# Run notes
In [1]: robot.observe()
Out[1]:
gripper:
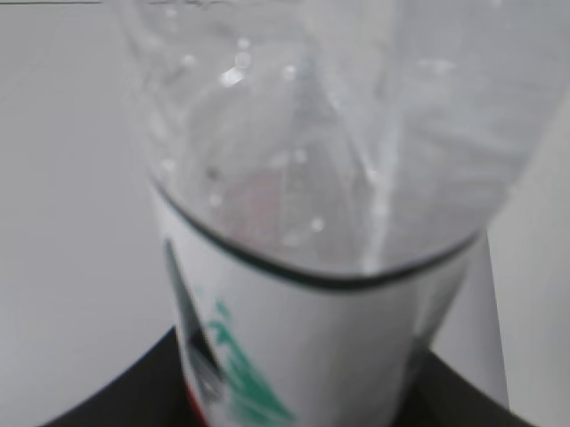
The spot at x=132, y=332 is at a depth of thirteen inches.
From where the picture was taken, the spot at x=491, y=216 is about twelve inches away.
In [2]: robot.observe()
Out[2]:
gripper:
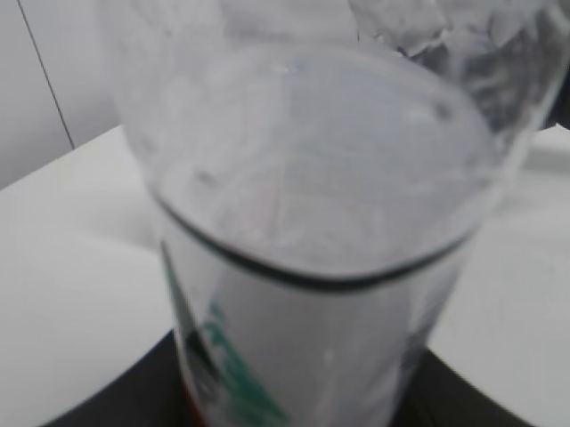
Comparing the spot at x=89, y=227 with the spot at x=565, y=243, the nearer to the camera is the spot at x=565, y=243.
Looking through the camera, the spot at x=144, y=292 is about ten inches away.
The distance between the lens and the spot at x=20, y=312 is ten inches.
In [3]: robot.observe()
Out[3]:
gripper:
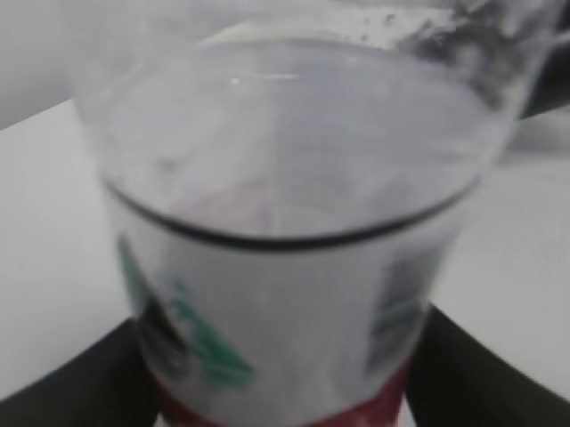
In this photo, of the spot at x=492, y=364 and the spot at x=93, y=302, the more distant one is the spot at x=93, y=302.
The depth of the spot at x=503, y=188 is ten inches.
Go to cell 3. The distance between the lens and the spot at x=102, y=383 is three inches.
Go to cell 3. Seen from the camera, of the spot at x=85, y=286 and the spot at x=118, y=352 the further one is the spot at x=85, y=286.
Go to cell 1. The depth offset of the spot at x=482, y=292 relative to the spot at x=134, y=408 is eleven inches.
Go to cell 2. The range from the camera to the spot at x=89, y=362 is nine inches.
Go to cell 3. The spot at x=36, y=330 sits seven inches from the camera.
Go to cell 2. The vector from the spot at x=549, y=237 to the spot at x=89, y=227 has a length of thirteen inches.
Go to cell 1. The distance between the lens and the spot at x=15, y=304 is thirteen inches.
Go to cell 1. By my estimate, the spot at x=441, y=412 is three inches from the camera.
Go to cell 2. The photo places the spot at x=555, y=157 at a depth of fifteen inches.
